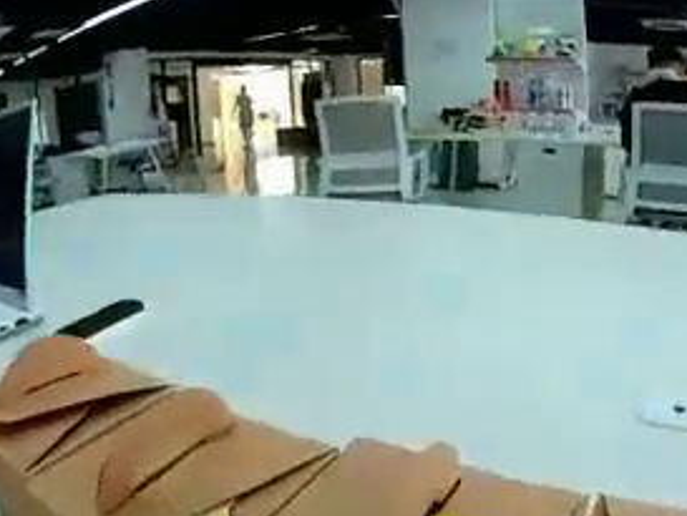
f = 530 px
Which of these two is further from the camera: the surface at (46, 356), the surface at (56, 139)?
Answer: The surface at (56, 139)
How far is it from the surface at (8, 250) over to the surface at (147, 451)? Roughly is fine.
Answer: ~50 cm
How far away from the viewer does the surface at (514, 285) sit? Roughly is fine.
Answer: ~58 cm
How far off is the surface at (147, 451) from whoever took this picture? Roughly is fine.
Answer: ~18 cm
